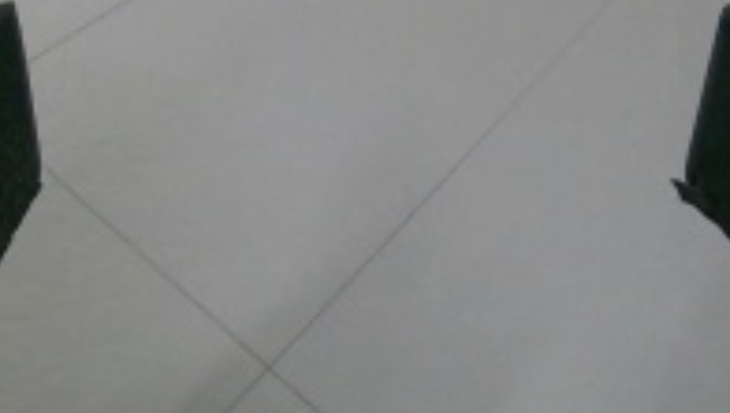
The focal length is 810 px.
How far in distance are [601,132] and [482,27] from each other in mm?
41

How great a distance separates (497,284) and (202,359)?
0.199ft

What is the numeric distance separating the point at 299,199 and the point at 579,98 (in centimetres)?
7.8

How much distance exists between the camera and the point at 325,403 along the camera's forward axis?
0.149 metres

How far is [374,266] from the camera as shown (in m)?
0.167

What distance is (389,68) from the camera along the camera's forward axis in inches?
7.79

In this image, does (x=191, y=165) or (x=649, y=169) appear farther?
(x=649, y=169)

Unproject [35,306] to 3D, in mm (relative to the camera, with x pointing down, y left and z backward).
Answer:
(19, 62, -150)

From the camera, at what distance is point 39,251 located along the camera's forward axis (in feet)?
0.511

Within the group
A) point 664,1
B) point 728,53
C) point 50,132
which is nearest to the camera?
point 728,53

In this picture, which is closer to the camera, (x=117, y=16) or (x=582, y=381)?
(x=582, y=381)

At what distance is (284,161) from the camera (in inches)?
6.99

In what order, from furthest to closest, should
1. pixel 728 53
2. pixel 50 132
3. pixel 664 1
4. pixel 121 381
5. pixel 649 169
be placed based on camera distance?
pixel 664 1, pixel 649 169, pixel 50 132, pixel 121 381, pixel 728 53

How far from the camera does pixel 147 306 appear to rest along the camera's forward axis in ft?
0.503

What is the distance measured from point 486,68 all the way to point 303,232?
68 millimetres

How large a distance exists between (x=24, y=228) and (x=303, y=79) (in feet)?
0.235

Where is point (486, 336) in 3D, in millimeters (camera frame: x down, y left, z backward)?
(25, -23, -162)

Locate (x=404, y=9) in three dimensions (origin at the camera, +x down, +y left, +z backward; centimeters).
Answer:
(-5.2, -1.0, -21.1)

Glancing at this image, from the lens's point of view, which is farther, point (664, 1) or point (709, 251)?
point (664, 1)

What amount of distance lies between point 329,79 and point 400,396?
0.078m

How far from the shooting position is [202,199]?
0.553ft

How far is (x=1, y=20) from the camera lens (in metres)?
0.088

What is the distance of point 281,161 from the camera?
0.582 ft
